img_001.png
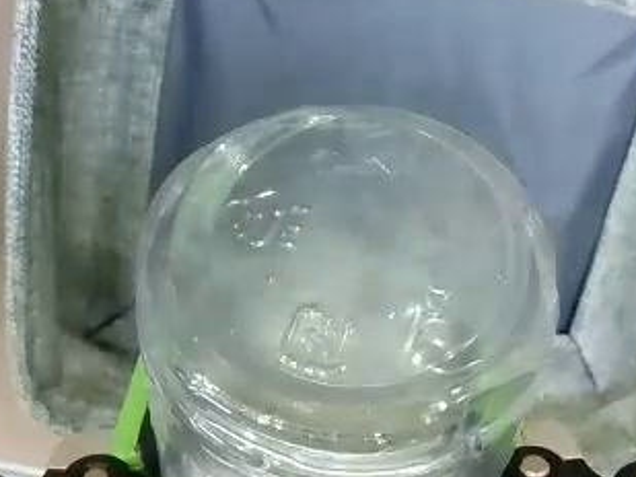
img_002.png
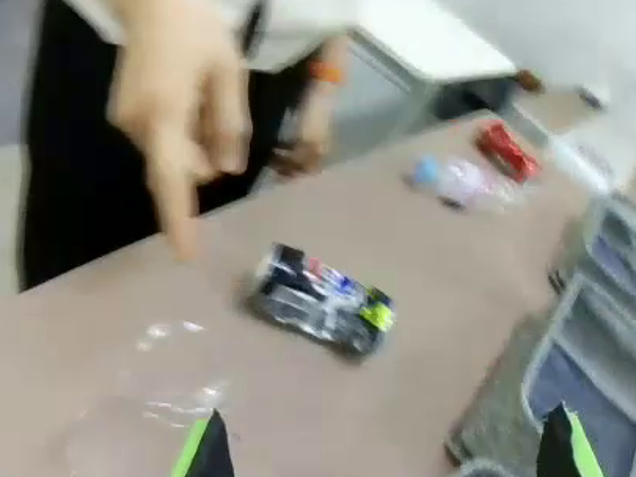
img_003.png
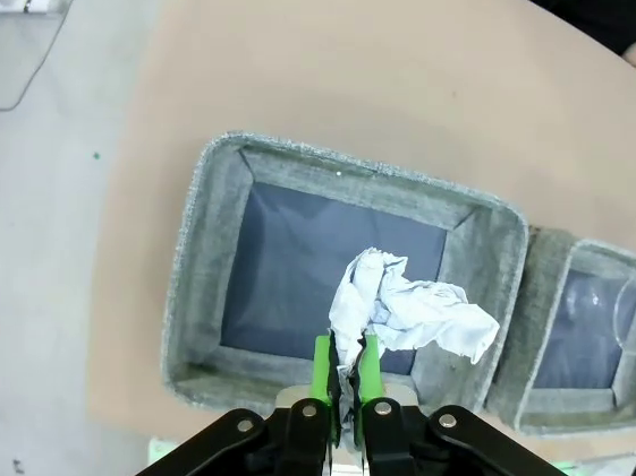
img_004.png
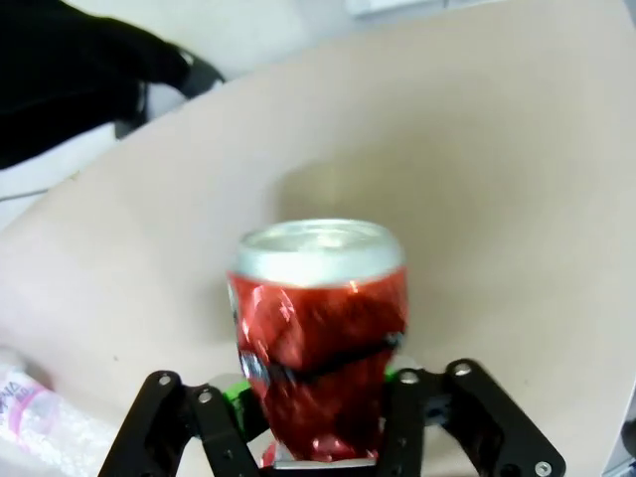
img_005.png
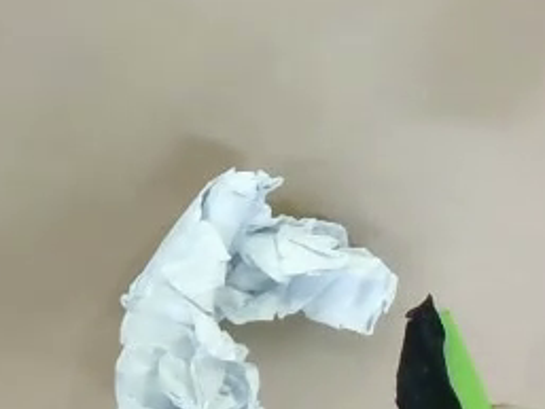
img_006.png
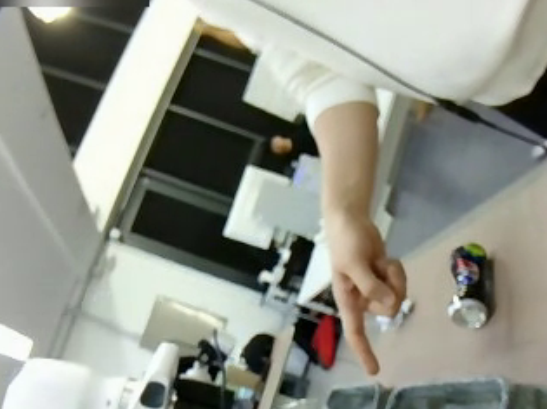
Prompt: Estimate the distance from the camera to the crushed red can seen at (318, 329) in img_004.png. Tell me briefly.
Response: Depth: 3.7 inches.

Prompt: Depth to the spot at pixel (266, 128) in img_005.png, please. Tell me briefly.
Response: It's about 7.6 inches away.

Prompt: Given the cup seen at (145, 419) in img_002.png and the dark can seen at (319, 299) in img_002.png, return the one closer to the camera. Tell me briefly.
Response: Pretty sure it's the cup.

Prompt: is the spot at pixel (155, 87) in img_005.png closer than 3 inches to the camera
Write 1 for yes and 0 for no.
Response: 0

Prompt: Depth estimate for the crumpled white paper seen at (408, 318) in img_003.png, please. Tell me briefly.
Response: I'd say 5.3 inches.

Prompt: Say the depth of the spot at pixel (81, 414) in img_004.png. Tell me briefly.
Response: Maybe 7.7 inches.

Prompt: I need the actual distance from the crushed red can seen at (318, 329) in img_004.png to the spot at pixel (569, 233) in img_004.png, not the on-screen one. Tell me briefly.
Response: I'd say 4.7 inches.

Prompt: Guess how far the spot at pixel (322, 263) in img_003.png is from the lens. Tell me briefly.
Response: 15.4 inches from the camera.

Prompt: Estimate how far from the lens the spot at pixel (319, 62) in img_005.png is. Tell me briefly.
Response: It's roughly 7.6 inches from the lens.

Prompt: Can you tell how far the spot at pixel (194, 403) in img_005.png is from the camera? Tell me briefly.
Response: It's about 6.5 inches away.

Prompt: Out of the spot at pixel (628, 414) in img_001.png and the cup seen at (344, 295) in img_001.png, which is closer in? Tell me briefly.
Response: The cup seen at (344, 295) in img_001.png sits closer.

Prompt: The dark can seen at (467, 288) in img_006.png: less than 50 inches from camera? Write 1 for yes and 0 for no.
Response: 1

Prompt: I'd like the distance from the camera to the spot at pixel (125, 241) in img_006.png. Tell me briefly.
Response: Approximately 257.7 inches.

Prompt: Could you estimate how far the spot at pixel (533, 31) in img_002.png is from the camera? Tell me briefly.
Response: Close to 124.9 inches.

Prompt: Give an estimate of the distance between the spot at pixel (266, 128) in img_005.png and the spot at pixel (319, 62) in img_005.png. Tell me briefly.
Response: They're about 0.8 inches apart.

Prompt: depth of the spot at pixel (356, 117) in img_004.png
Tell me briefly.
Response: 4.8 inches from the camera.

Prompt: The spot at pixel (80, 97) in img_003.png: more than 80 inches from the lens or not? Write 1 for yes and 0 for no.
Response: 0

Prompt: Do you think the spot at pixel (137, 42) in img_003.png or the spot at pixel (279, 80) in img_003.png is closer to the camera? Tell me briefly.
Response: the spot at pixel (279, 80) in img_003.png

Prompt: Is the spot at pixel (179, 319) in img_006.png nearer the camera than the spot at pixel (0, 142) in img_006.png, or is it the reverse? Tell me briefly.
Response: I'd say the spot at pixel (0, 142) in img_006.png.

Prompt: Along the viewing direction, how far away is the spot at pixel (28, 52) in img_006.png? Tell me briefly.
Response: Estimated at 130.5 inches.

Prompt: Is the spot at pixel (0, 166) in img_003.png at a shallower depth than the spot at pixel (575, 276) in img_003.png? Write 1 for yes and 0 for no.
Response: 0

